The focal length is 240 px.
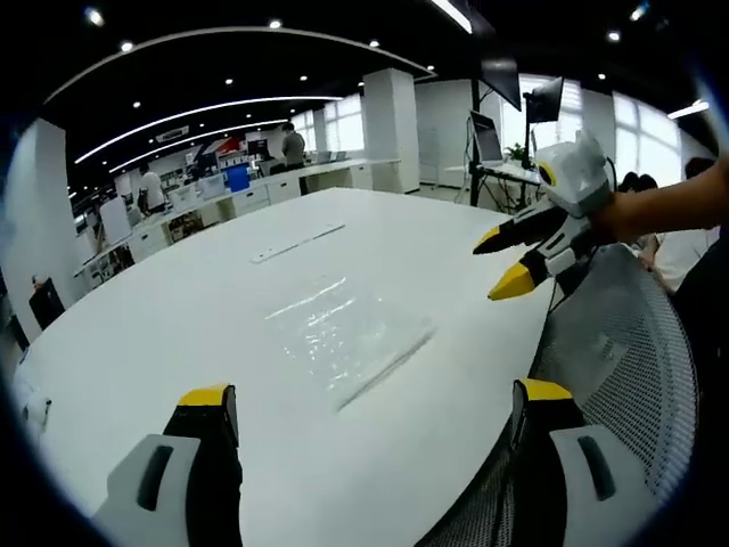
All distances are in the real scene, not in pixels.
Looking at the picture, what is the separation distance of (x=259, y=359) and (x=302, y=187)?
3007mm

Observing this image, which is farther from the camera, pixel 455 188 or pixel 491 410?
pixel 455 188

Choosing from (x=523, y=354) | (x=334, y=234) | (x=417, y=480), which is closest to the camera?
(x=417, y=480)

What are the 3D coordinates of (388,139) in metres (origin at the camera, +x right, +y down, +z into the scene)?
(0.328, -2.517, 3.996)

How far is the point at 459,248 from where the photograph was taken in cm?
53.6

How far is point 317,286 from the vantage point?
1.432 ft

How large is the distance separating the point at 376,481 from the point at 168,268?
2.692 feet

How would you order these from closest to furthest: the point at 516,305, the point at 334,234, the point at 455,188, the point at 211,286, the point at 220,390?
the point at 220,390
the point at 516,305
the point at 211,286
the point at 334,234
the point at 455,188

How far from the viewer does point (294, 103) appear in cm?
540.7

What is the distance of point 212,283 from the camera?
18.72 inches

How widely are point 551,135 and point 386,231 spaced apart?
4.416m

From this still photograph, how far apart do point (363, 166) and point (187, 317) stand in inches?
130.04

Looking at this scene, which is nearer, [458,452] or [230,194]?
[458,452]

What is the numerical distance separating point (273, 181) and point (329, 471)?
2642mm

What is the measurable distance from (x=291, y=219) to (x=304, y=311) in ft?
1.898

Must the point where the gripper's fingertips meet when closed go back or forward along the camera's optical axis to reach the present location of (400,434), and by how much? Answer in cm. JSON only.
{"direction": "forward", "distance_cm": 7.0}

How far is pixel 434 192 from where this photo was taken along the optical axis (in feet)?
14.334

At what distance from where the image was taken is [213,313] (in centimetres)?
37.4

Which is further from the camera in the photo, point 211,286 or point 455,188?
point 455,188

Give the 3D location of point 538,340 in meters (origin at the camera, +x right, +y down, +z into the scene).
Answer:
(0.235, 0.092, 0.272)

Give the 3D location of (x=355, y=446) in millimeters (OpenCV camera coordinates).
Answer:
(-15, 162, 187)

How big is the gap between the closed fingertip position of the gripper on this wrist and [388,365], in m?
0.162

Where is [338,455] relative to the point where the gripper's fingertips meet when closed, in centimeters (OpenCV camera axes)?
(-2.8, 11.7, 5.3)

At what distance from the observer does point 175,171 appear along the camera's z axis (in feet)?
14.029

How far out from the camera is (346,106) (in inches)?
198.84

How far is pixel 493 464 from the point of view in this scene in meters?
0.152

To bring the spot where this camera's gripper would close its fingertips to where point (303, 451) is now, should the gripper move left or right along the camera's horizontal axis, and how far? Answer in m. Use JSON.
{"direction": "left", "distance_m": 0.063}
